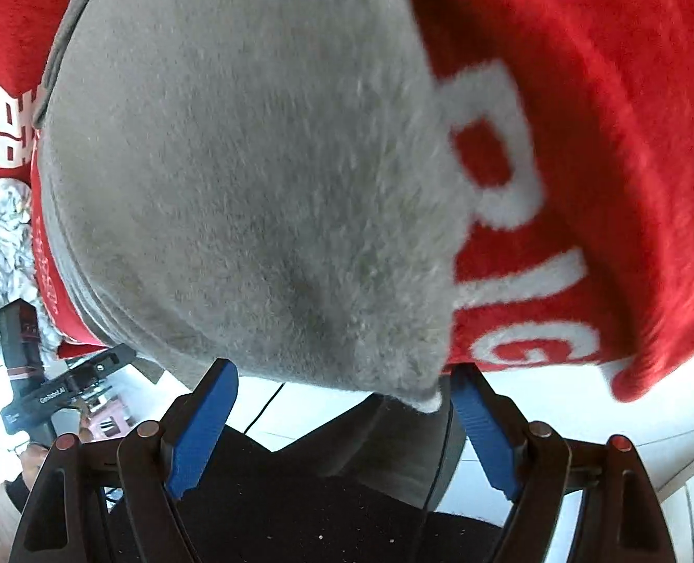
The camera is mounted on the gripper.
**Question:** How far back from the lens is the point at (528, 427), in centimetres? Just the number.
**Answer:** 7.7

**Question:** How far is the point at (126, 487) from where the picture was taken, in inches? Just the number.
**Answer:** 2.0

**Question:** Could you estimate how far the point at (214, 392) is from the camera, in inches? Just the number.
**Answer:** 4.0

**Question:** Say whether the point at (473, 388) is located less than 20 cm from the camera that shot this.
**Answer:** yes

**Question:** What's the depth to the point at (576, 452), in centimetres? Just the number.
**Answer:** 6.6

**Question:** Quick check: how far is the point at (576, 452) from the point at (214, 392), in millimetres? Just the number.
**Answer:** 120

